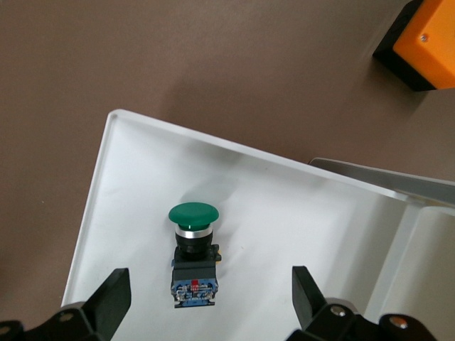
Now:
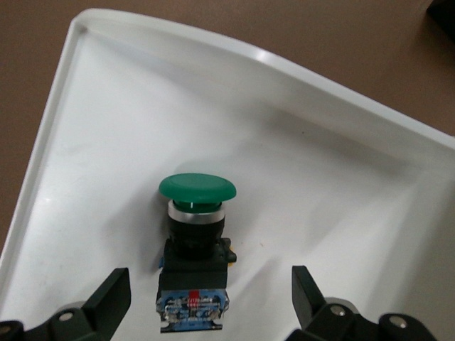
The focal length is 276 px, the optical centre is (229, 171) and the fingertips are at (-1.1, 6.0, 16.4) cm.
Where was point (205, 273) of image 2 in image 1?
[201, 269]
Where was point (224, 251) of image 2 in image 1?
[213, 254]
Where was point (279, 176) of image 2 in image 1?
[252, 198]
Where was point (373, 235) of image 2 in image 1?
[325, 236]
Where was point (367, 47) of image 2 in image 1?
[327, 88]
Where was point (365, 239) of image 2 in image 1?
[319, 239]
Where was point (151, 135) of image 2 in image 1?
[163, 178]
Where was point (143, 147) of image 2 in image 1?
[158, 186]
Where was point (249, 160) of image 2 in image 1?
[230, 189]
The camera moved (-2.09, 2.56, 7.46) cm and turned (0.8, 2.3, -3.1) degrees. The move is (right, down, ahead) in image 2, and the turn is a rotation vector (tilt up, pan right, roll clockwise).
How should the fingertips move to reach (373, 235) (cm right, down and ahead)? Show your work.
Same point in image 1: (325, 236)
Lens distortion: small
With the camera's turn undone = (325, 236) rotated by (-0.8, -2.3, 3.1) degrees = (309, 244)
Disparity in x = 309 - 373 = -64 px
Pixels from centre = 309 - 229 = 80 px
Depth = (focal length * move right - pixels from centre * move ahead) / disparity = (276 * (-2.09) - 80 * 7.46) / (-64) = (-576.84 - 596.8) / (-64) = -1173.64 / (-64) = 18.3 cm
Right of the camera: about 9.7 cm
Down from the camera: about 4.3 cm
Offset = (right, down, depth) - fingertips = (9.7, 4.3, 18.3) - (-1.1, 6.0, 16.4) = (10.8, -1.7, 1.9) cm
Would closing now pinch that exact spot? no
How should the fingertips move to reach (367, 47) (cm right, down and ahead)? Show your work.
Same point in image 1: (327, 88)
Lens distortion: small
With the camera's turn undone = (327, 88) rotated by (-0.8, -2.3, 3.1) degrees = (318, 98)
Disparity in y = 98 - 47 = 51 px
Pixels from centre = 98 - 171 = -73 px
Depth = (focal length * move down - pixels from centre * move ahead) / disparity = (276 * 2.56 - (-73) * 7.46) / 51 = (706.56 - (-544.58)) / 51 = 1251.14 / 51 = 24.5 cm
Right of the camera: about 12.5 cm
Down from the camera: about -11.1 cm
Offset = (right, down, depth) - fingertips = (12.5, -11.1, 24.5) - (-1.1, 6.0, 16.4) = (13.6, -17.1, 8.1) cm
Would closing now pinch that exact spot? no
